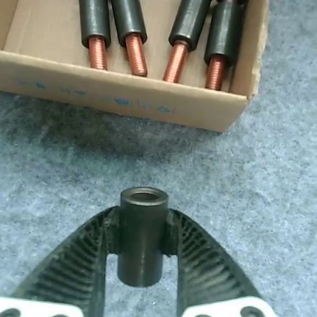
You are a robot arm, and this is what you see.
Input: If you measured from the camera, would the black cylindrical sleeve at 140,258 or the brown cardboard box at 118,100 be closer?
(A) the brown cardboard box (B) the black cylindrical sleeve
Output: (B)
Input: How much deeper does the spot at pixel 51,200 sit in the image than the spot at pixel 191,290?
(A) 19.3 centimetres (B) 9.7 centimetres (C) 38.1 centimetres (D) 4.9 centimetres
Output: (B)
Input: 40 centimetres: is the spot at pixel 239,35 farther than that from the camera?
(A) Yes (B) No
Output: (B)
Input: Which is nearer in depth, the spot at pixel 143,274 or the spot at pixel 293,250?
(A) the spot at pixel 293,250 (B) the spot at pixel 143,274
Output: (B)
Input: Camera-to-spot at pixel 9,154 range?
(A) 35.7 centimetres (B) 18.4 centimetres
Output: (B)
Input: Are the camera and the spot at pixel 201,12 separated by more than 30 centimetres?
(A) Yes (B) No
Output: (B)
